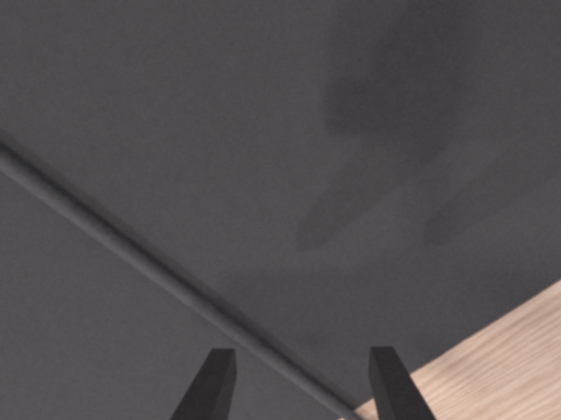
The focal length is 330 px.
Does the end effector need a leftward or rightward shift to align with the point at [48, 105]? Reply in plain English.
The point at [48, 105] lies to the gripper's left.
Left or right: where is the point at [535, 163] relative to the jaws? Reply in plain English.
To reach the point at [535, 163], the hand has to go right.
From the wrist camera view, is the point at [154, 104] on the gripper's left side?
yep
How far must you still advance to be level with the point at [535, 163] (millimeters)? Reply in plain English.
Depth-wise, along the approach, the point at [535, 163] lies in front of the fingers by 41 mm.
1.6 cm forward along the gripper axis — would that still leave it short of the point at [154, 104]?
yep
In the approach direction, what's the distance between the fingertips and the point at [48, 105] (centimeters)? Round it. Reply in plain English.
The gripper's remaining advance to be level with the point at [48, 105] is 3 cm.
